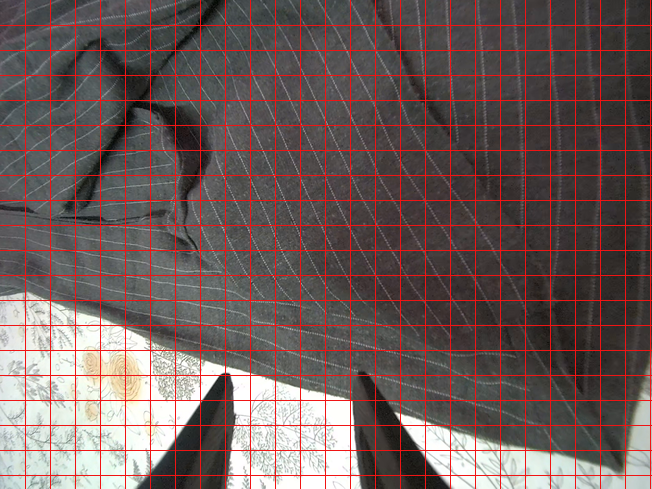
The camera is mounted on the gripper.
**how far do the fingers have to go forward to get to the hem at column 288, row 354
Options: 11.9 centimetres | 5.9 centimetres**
5.9 centimetres

